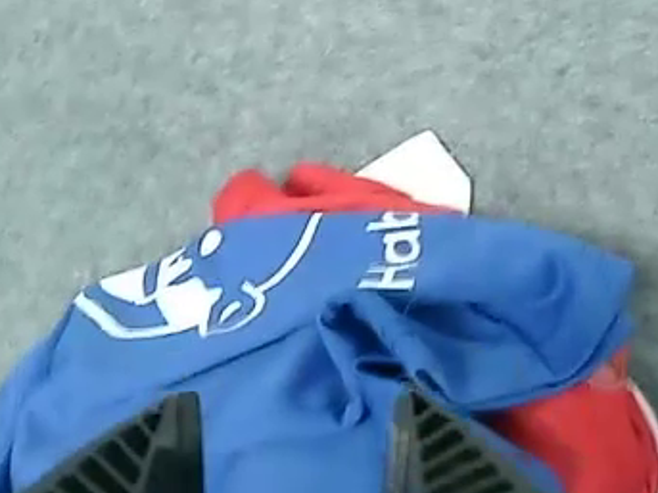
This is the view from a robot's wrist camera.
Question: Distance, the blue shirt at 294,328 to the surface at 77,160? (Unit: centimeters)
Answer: The distance of the blue shirt at 294,328 from the surface at 77,160 is about 18.0 cm.

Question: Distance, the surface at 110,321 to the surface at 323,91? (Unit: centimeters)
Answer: The distance of the surface at 110,321 from the surface at 323,91 is about 15.4 cm.

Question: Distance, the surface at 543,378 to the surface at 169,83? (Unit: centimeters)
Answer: The distance of the surface at 543,378 from the surface at 169,83 is about 24.7 cm.

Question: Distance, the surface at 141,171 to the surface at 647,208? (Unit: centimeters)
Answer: The distance of the surface at 141,171 from the surface at 647,208 is about 22.9 cm.

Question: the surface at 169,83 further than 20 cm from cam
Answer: Yes

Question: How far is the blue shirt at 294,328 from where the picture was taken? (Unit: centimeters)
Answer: From the viewpoint of this photo, the blue shirt at 294,328 is 31.4 cm away.

